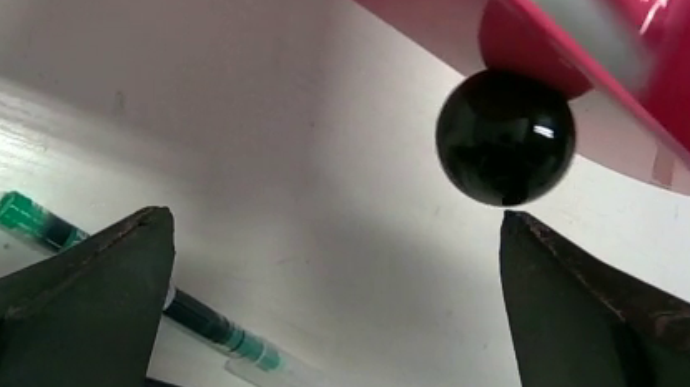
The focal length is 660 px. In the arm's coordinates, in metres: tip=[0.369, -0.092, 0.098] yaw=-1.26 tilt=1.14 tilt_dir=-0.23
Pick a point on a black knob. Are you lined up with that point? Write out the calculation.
Black knob: at (504, 128)
Going straight down, the gripper lands at: (141, 203)
Gap right in the image ≈ 0.011 m
Gap up in the image ≈ 0.022 m
Image right, in the arm's axes = (cos(yaw), sin(yaw)) = (cos(-1.26), sin(-1.26)) = (0.306, -0.952)
Image up, in the arm's axes = (-sin(yaw), cos(yaw)) = (0.952, 0.306)
Move = gap right × image right + gap up × image up = 0.011 × (0.306, -0.952) + 0.022 × (0.952, 0.306) = (0.024, -0.004) m
New position = tip + move = (0.369, -0.092) + (0.024, -0.004) = (0.393, -0.096) m
Distance to move = √(0.024² + (-0.004)²) = 0.024 m
Lined up (within 0.02 m)? 0.024 ≥ 0.02, so no
